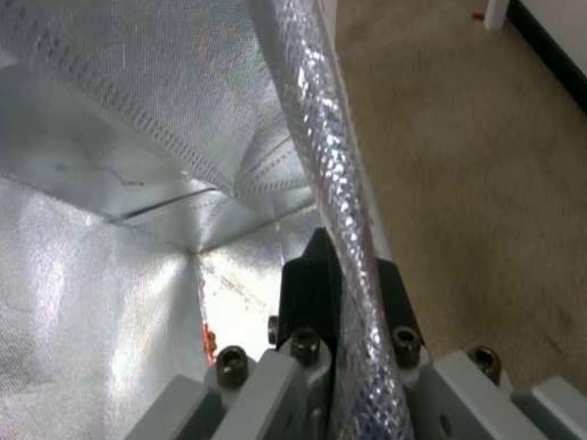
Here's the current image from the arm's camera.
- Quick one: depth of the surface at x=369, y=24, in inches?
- Depth: 44.7 in.
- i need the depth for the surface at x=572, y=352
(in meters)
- About 0.629 m from the camera.
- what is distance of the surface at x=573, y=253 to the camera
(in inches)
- About 28.4 in from the camera.
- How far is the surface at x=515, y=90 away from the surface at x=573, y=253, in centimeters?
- Estimated: 38.0 cm.
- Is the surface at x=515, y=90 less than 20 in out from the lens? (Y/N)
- N.
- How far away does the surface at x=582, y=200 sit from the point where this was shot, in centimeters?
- It's 77.8 cm away.
